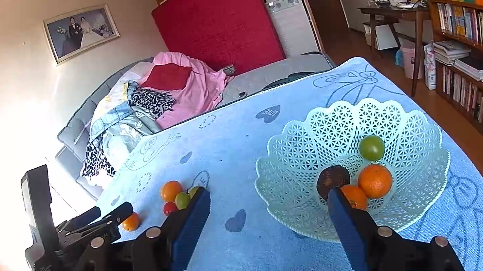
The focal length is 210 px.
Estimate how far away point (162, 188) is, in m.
0.344
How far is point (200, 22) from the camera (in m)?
2.797
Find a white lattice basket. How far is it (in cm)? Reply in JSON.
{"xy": [327, 139], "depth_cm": 29.7}
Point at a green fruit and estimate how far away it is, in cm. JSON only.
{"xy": [372, 145], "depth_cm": 23.7}
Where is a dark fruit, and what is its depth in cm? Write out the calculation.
Location: (334, 176)
Edge pixels: (317, 191), (346, 169)
Apparent size = √((346 - 317)² + (191 - 169)²) = 36 px
Real size ≈ 4.1 cm
Distance = focal length × real size / apparent size = 210 × 4.1 / 36 = 23.9 cm
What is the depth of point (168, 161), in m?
0.477
